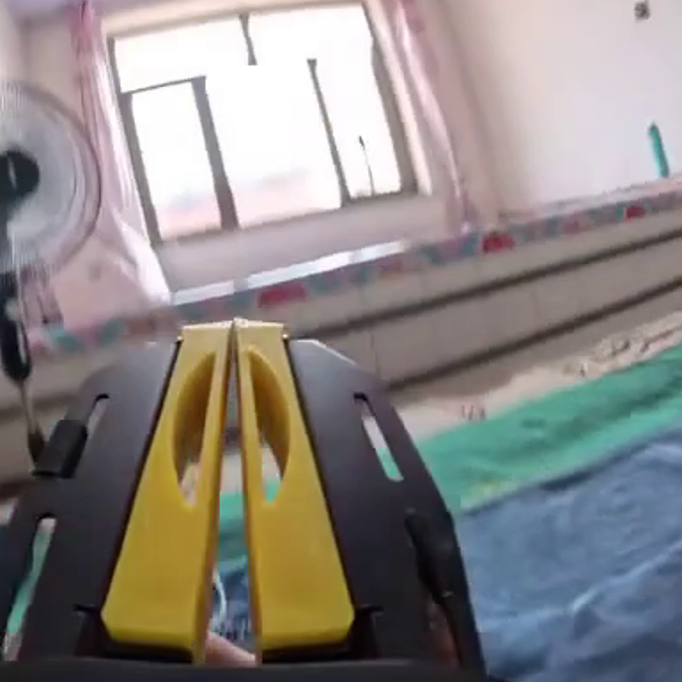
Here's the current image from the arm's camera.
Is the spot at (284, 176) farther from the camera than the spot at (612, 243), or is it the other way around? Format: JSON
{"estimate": "spot at (284, 176)"}
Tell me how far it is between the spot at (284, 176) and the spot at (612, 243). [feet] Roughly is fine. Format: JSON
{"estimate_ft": 8}
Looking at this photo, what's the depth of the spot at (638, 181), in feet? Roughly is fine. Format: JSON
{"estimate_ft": 9}
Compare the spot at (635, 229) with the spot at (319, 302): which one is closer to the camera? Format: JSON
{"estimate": "spot at (319, 302)"}
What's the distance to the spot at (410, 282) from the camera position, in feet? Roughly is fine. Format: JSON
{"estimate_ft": 5}
